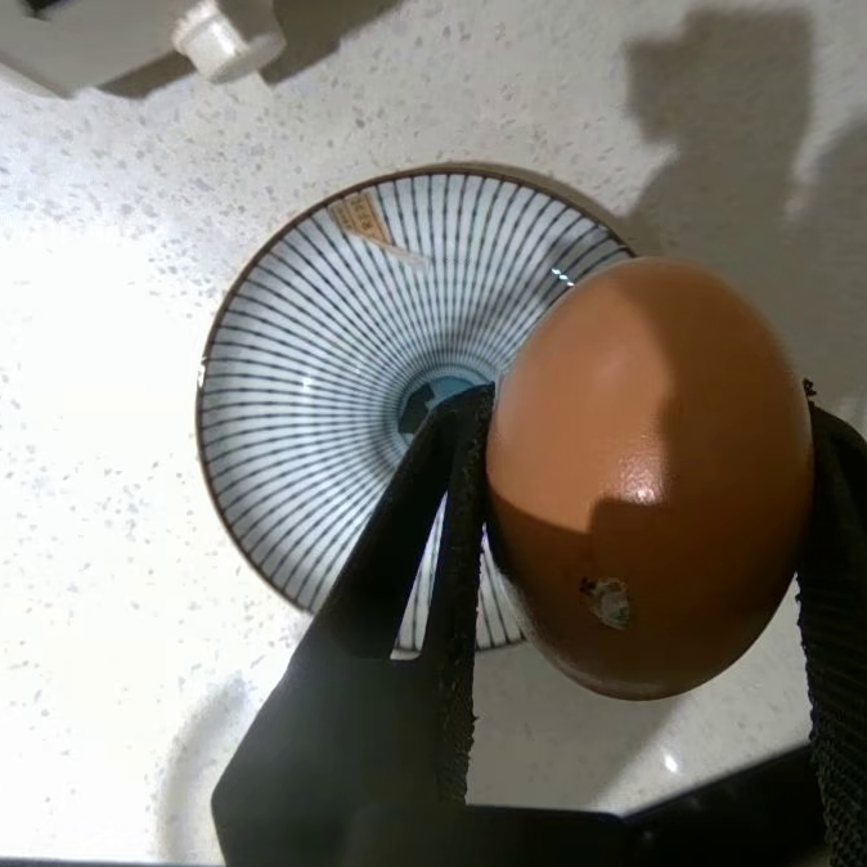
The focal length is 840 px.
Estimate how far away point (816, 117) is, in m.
0.30
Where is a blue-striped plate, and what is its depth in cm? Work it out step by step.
Location: (338, 374)
Opposite edges: (217, 509), (512, 178)
Size in pixels = sqrt((512 - 217)**2 + (509 - 178)**2) = 443 px
Actual size ~ 15.6 cm
Distance = focal length * actual size / size in pixels = 840 * 15.6 / 443 = 29.6 cm
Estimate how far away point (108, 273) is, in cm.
28.0
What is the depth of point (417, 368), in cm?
29.4
